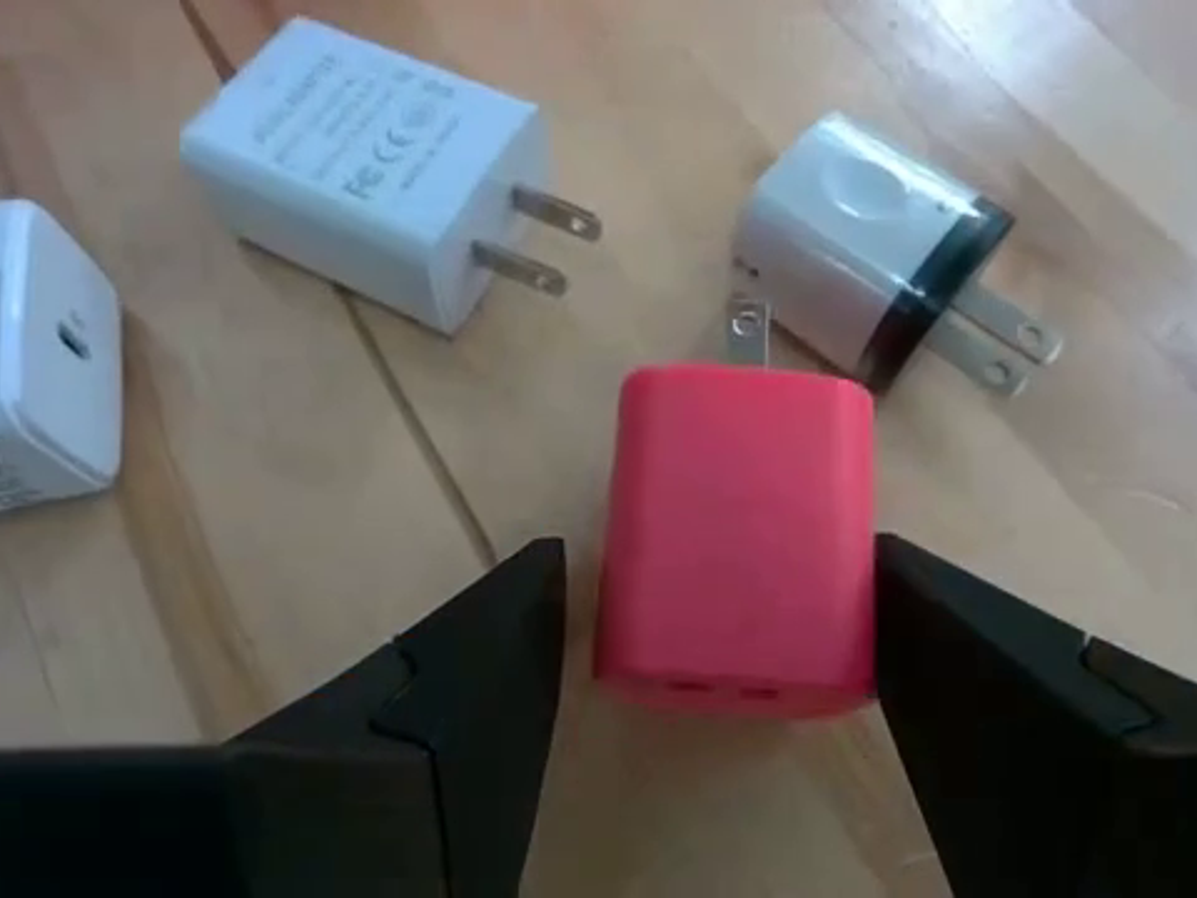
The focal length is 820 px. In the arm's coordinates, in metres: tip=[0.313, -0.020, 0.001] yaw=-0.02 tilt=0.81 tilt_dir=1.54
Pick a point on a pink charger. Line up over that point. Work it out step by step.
Pink charger: at (739, 540)
Where the gripper would land: (737, 586)
Offset right in the image ≈ -0.001 m
Offset up in the image ≈ 0.001 m
Image right, in the arm's axes = (cos(yaw), sin(yaw)) = (cos(-0.02), sin(-0.02)) = (1.000, -0.020)
Image up, in the arm's axes = (-sin(yaw), cos(yaw)) = (0.020, 1.000)
Move = offset right · image right + offset up · image up = -0.001 · (1.000, -0.020) + 0.001 · (0.020, 1.000) = (-0.001, 0.001) m
Target = tip + move = (0.313, -0.020) + (-0.001, 0.001) = (0.312, -0.019) m
Distance to move = √((-0.001)² + 0.001²) = 0.001 m
Already lined up (within 0.02 m)? 0.001 < 0.02, so yes
